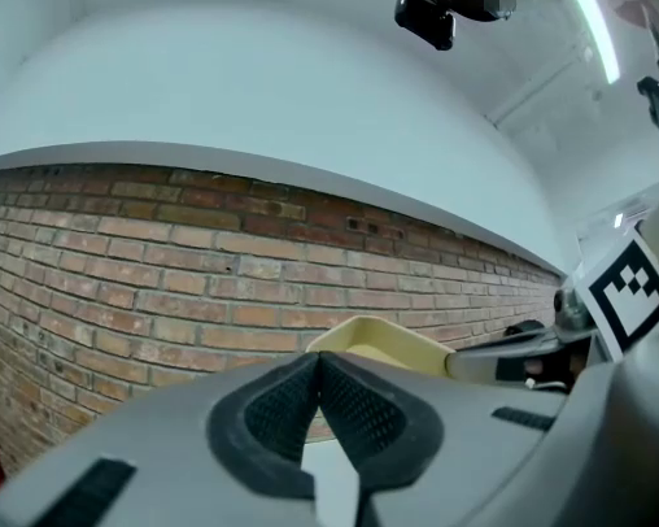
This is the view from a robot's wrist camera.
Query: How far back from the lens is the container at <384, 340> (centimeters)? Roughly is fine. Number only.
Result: 21
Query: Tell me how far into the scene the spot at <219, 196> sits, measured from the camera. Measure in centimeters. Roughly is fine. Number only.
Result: 46
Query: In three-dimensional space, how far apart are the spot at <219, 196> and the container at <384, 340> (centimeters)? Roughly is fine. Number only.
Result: 51
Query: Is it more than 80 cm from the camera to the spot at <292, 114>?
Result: No.
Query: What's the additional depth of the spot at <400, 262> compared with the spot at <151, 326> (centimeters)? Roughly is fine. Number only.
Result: 29
